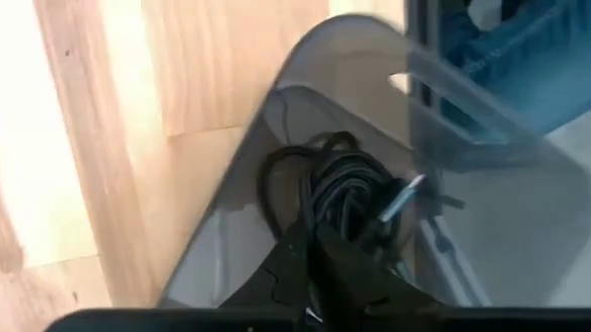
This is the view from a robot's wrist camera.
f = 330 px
Along the approach direction, how far must the gripper still advance to reach the grey bin seen at (250,192)?
[a] 13.7 centimetres [b] 8.2 centimetres [c] 22.9 centimetres
=> [b]
lateral delta fingertips to the grey bin seen at (250,192)
[a] right by 2.6 centimetres [b] left by 2.6 centimetres
=> [b]
